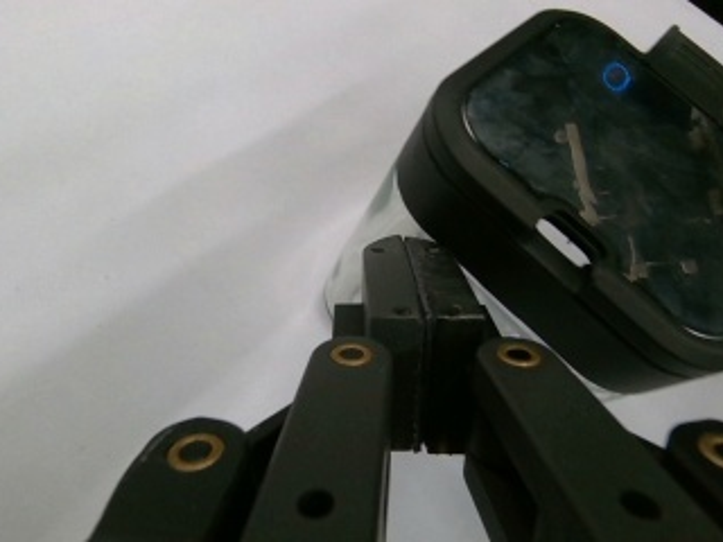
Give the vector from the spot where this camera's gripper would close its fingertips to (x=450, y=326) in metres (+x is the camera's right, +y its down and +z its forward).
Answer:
(0.005, 0.006, -0.037)

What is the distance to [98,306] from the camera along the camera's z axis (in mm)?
137

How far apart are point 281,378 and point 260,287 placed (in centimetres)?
3.0

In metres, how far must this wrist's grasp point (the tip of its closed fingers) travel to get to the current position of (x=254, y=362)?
0.057

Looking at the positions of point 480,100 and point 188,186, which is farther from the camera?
point 188,186

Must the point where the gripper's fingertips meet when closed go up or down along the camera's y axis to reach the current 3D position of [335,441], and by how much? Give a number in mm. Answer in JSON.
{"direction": "down", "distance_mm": 17}

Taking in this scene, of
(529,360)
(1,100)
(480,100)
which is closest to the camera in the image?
(529,360)

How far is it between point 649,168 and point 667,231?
0.59 inches

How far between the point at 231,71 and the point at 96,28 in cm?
5.2

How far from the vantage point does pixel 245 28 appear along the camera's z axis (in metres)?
0.208

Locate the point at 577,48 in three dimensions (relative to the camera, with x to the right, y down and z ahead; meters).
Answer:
(0.048, -0.050, 0.110)

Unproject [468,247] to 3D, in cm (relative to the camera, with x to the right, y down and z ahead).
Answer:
(1.9, -0.4, 8.7)

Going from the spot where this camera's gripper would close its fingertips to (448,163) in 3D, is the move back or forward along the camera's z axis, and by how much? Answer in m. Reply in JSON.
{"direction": "back", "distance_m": 0.024}

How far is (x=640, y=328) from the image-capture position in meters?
0.081

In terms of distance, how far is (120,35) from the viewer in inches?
7.29

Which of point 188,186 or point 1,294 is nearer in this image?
point 1,294

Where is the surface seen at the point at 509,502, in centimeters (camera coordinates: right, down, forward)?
(2.0, 3.2, 6.7)

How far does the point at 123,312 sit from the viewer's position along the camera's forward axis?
0.138 meters

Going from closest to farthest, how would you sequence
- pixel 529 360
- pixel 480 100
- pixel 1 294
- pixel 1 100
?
pixel 529 360 < pixel 480 100 < pixel 1 294 < pixel 1 100

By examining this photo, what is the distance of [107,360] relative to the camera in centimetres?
13.2

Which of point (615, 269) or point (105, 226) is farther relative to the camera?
point (105, 226)

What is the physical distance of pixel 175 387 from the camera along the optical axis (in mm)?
134

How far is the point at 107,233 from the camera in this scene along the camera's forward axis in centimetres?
14.8

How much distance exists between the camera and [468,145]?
0.087 metres

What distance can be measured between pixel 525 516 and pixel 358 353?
0.102 feet

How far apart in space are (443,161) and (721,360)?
0.058 metres

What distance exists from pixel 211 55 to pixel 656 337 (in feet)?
0.607
